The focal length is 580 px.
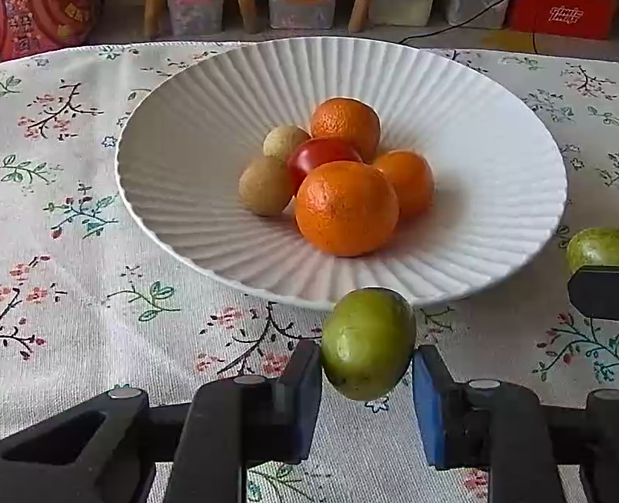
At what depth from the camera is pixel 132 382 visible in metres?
0.20

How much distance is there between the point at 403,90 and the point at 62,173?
7.79 inches

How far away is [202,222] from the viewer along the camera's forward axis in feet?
0.78

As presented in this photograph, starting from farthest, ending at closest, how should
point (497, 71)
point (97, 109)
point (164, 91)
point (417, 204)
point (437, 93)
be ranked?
point (497, 71) → point (97, 109) → point (437, 93) → point (164, 91) → point (417, 204)

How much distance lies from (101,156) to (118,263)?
0.290 ft

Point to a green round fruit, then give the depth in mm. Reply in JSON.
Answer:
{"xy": [368, 343], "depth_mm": 147}

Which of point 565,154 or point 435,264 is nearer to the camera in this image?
point 435,264

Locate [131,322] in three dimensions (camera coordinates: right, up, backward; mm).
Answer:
(-73, -29, -227)

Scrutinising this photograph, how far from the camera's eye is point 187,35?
3.753 ft

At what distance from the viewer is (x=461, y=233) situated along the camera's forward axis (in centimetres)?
24.0

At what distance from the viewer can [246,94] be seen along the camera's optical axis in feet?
1.01

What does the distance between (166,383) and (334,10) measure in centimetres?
109.9

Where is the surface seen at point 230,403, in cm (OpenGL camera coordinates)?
(-1.4, -2.6, -9.7)

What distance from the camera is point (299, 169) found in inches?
10.19

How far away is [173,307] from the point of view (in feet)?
0.77

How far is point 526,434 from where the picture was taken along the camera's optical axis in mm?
82

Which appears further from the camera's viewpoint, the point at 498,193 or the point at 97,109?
the point at 97,109

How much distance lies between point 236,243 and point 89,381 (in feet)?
0.26
